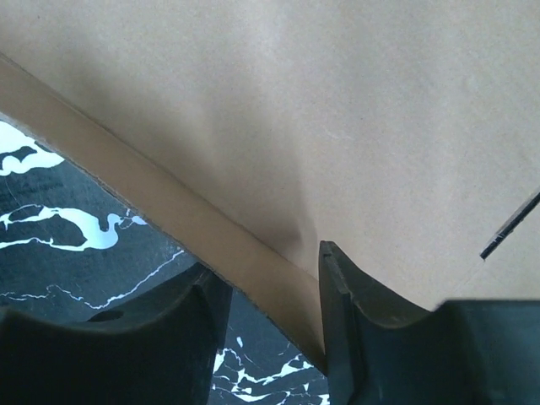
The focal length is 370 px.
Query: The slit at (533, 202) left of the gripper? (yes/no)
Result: No
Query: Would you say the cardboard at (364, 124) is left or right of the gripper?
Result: Right
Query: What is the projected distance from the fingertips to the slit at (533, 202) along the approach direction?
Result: About 1.4 in
